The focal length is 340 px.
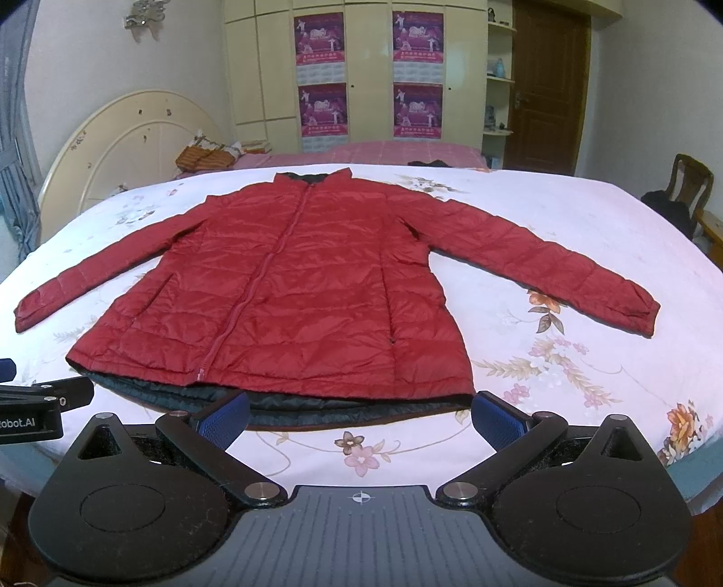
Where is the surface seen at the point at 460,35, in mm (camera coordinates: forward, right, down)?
(1792, 707, -2038)

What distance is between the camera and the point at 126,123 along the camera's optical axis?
1207 mm

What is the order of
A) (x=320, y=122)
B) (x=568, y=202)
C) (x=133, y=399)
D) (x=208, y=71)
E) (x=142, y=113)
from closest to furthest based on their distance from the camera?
(x=133, y=399)
(x=568, y=202)
(x=142, y=113)
(x=208, y=71)
(x=320, y=122)

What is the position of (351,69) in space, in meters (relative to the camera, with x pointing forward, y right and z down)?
(2.067, -0.098, -1.820)

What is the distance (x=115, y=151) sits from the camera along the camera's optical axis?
1192 millimetres

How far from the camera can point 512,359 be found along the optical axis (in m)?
0.32

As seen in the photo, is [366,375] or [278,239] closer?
[366,375]

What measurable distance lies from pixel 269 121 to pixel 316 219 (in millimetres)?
2388

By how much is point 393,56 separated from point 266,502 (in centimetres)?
272.9

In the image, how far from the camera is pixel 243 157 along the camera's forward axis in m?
2.04

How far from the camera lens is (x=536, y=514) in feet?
0.16

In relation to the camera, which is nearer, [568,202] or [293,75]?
[568,202]

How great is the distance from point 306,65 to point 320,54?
0.456ft

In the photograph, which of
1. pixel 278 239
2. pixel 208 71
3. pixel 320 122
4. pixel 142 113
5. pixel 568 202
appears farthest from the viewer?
pixel 320 122

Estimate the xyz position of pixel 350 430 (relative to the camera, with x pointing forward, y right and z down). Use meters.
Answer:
(0.269, -0.012, 0.099)

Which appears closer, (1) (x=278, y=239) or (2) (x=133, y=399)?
(2) (x=133, y=399)

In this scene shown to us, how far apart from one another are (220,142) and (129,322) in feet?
7.76

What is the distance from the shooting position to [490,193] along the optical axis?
0.67 metres

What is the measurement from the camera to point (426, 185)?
2.285 ft

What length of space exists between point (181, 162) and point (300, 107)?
1107 mm

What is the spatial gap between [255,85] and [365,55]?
890mm

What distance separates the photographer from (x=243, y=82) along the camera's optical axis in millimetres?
2111

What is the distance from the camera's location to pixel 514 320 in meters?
0.37
